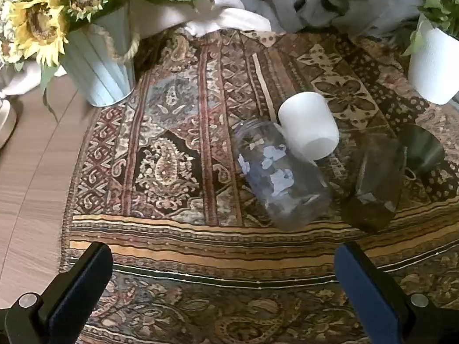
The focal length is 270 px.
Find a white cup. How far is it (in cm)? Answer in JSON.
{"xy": [308, 123], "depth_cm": 29.9}
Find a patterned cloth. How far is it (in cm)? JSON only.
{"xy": [222, 329], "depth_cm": 22.7}
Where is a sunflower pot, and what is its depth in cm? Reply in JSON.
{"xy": [100, 50], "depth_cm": 33.5}
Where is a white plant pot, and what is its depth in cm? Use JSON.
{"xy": [444, 62], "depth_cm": 31.7}
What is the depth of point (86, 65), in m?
0.346
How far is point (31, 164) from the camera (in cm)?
37.1
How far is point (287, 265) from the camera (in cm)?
26.1
